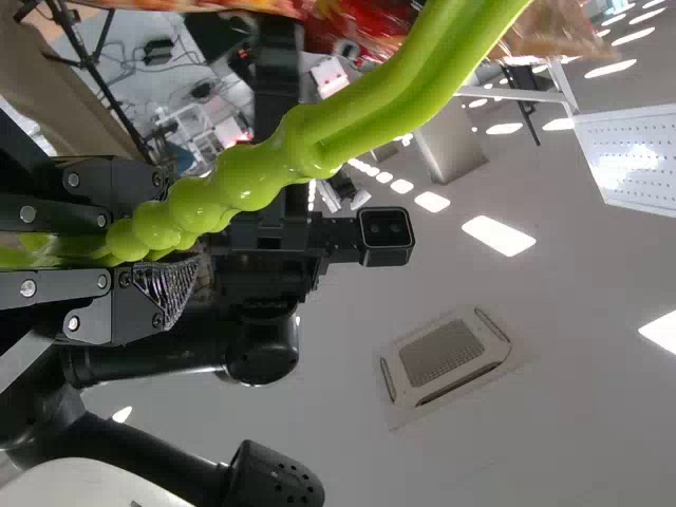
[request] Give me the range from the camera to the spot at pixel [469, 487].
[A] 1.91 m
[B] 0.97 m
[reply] A
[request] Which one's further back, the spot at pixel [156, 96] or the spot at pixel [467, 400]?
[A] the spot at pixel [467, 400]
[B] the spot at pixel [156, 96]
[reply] B
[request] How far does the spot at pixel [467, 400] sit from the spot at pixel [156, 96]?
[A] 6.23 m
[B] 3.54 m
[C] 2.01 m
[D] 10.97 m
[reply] B
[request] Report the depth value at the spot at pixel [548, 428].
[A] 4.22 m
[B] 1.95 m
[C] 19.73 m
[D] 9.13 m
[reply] B
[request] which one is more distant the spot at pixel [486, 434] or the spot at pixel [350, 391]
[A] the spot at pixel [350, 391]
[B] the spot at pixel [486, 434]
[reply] A
